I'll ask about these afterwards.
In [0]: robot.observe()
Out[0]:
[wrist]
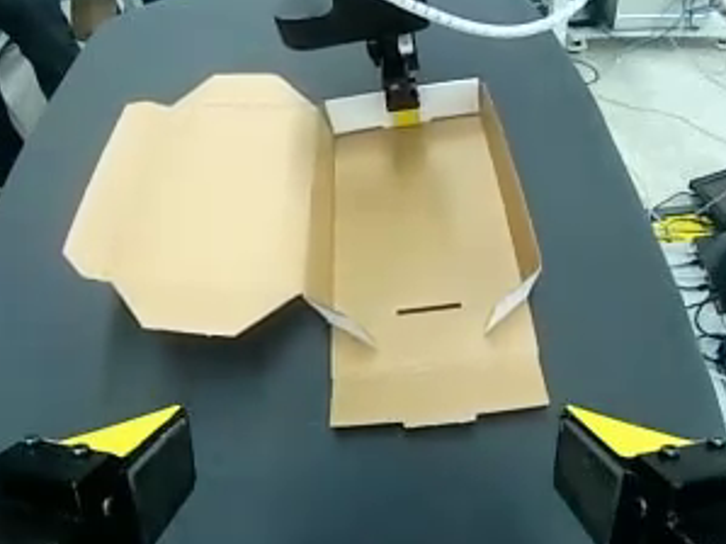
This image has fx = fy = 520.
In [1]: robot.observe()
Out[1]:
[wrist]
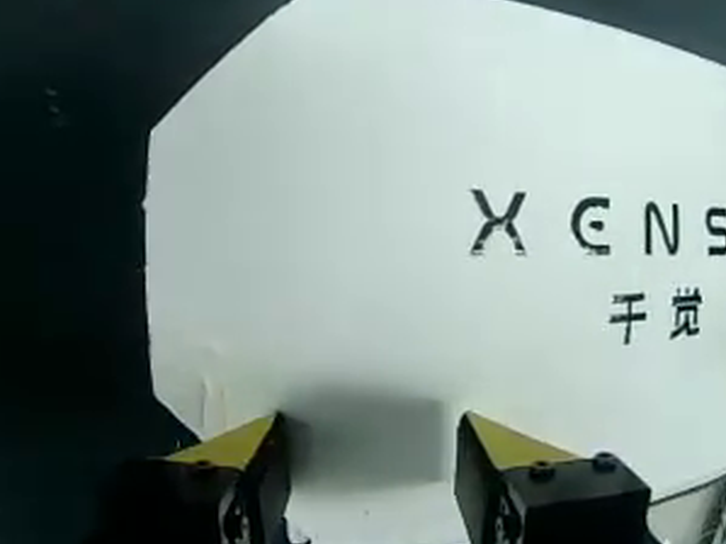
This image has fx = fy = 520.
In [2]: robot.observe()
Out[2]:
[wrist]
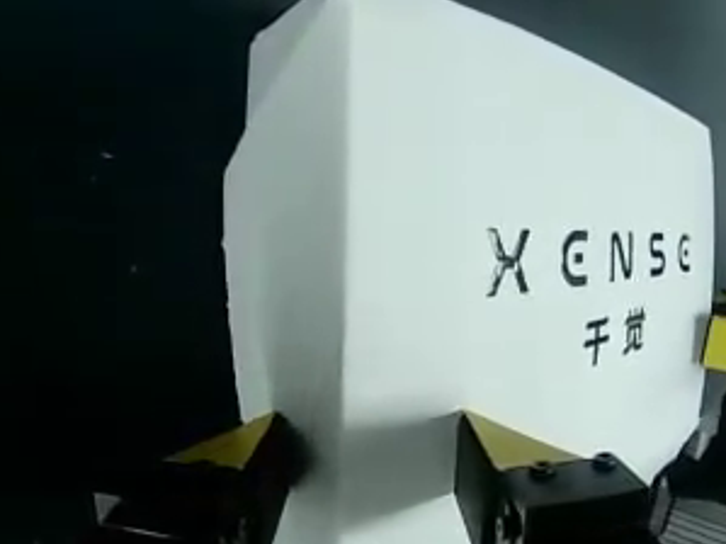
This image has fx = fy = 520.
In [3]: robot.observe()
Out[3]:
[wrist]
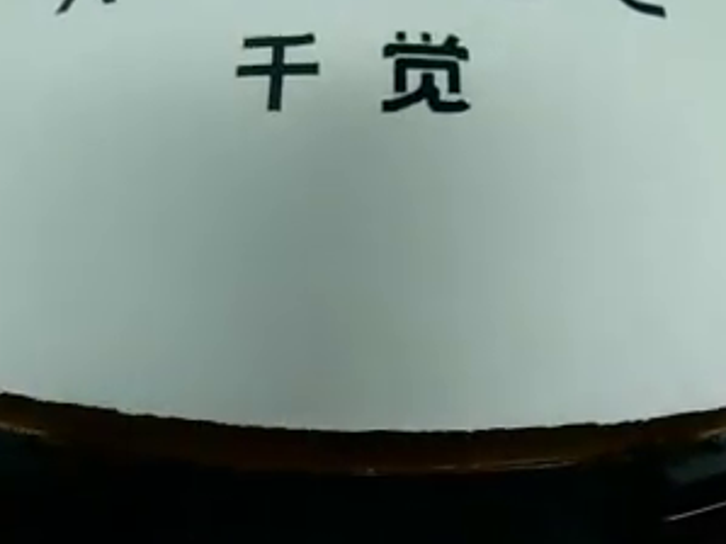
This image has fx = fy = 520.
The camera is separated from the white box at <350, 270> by 8 cm.
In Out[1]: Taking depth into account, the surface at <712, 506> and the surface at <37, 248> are 186 cm apart.
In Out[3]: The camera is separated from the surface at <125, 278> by 8 cm.
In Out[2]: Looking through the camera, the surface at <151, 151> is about 11 cm away.
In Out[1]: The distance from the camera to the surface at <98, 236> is 14 cm.
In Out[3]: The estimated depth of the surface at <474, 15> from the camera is 9 cm.
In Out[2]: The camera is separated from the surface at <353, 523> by 11 cm.
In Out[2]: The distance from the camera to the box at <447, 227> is 11 cm.
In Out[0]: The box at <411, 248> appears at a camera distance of 39 cm.
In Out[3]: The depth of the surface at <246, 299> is 8 cm.
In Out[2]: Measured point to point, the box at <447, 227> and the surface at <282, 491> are 7 cm apart.
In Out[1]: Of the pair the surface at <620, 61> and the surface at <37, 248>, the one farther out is the surface at <620, 61>.
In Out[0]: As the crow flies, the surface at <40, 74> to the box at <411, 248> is 122 cm.
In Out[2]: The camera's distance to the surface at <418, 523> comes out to 12 cm.
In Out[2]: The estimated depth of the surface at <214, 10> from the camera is 11 cm.
